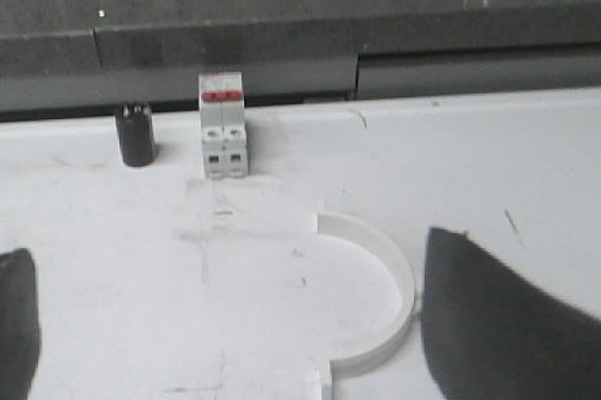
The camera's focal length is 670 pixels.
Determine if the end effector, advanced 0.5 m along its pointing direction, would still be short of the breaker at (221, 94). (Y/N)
N.

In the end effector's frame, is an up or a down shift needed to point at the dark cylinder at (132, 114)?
down

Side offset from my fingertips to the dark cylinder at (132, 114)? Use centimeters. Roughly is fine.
8 left

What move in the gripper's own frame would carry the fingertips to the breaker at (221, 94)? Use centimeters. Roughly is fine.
1 left / 10 down / 39 forward

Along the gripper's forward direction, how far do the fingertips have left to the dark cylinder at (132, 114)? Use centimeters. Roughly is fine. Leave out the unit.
40

